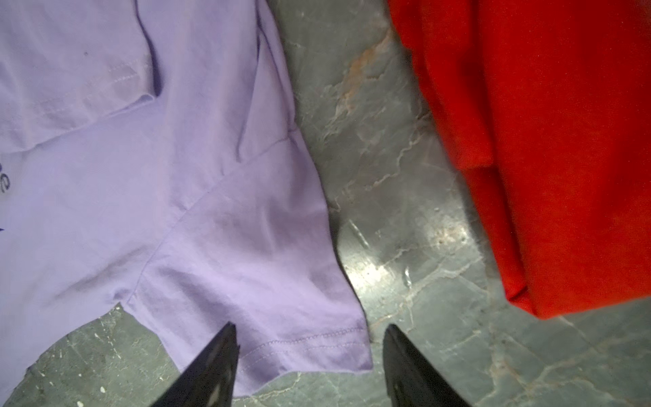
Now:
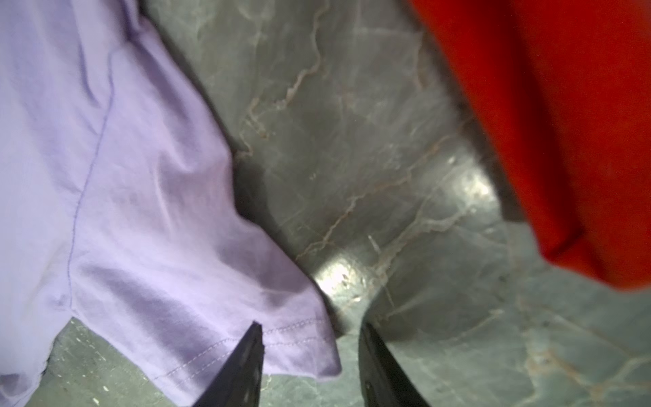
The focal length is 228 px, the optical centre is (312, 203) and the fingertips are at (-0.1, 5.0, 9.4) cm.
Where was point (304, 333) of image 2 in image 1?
[345, 339]
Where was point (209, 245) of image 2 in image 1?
[306, 267]
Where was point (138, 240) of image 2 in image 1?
[232, 255]
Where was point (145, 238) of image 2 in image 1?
[243, 254]
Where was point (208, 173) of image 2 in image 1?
[309, 218]
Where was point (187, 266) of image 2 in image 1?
[267, 279]
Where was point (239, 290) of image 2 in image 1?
[300, 301]
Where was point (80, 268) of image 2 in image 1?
[157, 269]
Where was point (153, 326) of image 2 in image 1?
[216, 325]
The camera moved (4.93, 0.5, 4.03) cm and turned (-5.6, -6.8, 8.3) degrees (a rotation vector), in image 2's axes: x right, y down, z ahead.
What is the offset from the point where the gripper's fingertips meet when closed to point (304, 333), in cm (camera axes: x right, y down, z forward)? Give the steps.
In image 1: (345, 339)
Lens distortion: small
With the camera's turn undone = (345, 339) rotated by (5.6, 6.8, -8.3) degrees = (388, 306)
Parallax in x = 388 - 304 = 84 px
Pixels from centre = 388 - 312 = 76 px
Depth = (focal length · move right - pixels from centre · move ahead) / parallax = (228 · 4.93 - 76 · 4.03) / 84 = (1124.04 - 306.28) / 84 = 817.76 / 84 = 9.7 cm
Right of the camera ≈ -0.3 cm
Down from the camera ≈ 5.2 cm
From the fingertips = (right, down, depth) - fingertips = (-0.3, 5.2, 9.7) - (-0.1, 5.0, 9.4) = (-0.2, 0.2, 0.3) cm
Between the fingers? yes
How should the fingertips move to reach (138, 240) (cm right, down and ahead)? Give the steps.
In image 1: (232, 255)
Lens distortion: small
With the camera's turn undone = (232, 255) rotated by (5.6, 6.8, -8.3) degrees = (269, 239)
Parallax in x = 269 - 138 = 131 px
Pixels from centre = 269 - 312 = -43 px
Depth = (focal length · move right - pixels from centre · move ahead) / parallax = (228 · 4.93 - (-43) · 4.03) / 131 = (1124.04 - (-173.29)) / 131 = 1297.33 / 131 = 9.9 cm
Right of the camera = (x - centre x) · depth / focal length = (138 - 312) · 9.9 / 228 = -7.6 cm
Down from the camera = (y - centre y) · depth / focal length = (240 - 203) · 9.9 / 228 = 1.6 cm
From the fingertips = (right, down, depth) - fingertips = (-7.6, 1.6, 9.9) - (-0.1, 5.0, 9.4) = (-7.5, -3.4, 0.5) cm
Between the fingers? no
